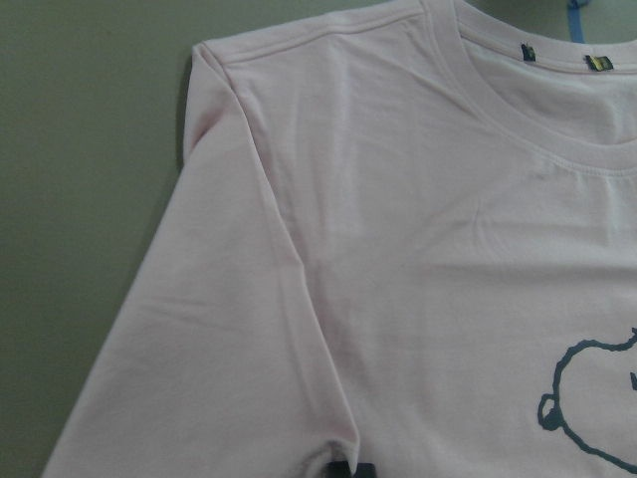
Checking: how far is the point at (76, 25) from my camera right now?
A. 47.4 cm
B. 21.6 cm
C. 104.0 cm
B
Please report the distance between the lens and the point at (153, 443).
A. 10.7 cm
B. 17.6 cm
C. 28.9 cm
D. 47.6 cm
B
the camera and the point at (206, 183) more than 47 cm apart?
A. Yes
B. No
B
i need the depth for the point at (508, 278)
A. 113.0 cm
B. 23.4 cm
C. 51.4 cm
B
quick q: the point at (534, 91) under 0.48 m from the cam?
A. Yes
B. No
A
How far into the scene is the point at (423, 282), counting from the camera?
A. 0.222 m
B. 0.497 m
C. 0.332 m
A
